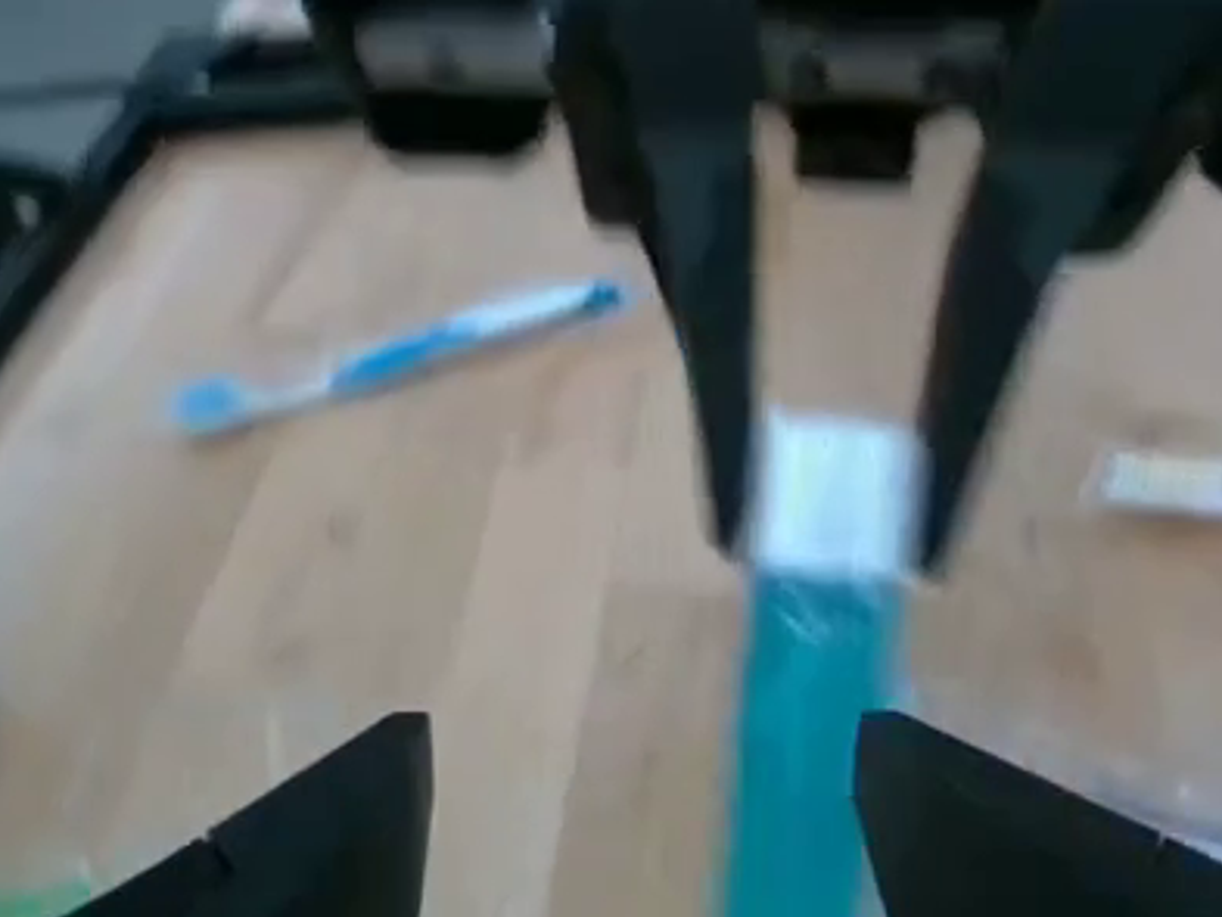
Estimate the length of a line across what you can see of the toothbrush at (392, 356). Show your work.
True span ~ 18.2 cm
Endpoints: (176, 417), (619, 293)
Span in pixels = sqrt((619 - 176)**2 + (417 - 293)**2) = 460 px
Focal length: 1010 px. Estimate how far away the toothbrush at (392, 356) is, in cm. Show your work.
Depth = focal length * true span / span in pixels = 1010 * 18.2 / 460 = 40.0 cm
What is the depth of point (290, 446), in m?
0.389
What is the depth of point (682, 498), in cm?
33.6
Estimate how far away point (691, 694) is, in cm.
29.2
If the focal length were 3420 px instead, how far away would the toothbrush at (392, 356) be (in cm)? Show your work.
Depth = focal length * true span / span in pixels = 3420 * 18.2 / 460 = 135.3 cm
